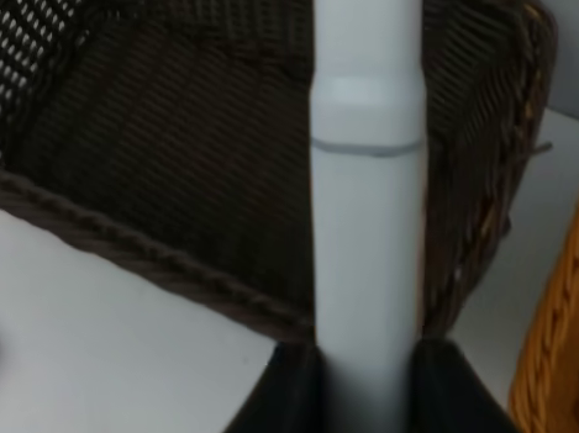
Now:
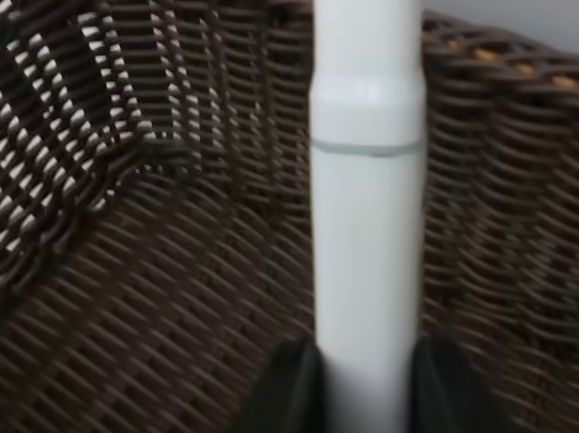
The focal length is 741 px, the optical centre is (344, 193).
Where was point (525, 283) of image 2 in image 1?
hidden
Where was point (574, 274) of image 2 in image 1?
hidden
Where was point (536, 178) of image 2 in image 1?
hidden
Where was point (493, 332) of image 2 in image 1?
hidden
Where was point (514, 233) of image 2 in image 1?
hidden
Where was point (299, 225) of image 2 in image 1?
[220, 47]
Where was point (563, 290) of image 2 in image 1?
hidden
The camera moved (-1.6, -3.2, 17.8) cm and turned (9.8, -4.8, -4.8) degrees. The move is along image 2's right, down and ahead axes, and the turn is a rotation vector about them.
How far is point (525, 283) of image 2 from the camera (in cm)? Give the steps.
In image 1: hidden, so can't triangulate
Depth by eye: about 33.2 cm
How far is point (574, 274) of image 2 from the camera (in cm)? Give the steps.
In image 1: hidden, so can't triangulate
Depth by eye: about 31.7 cm
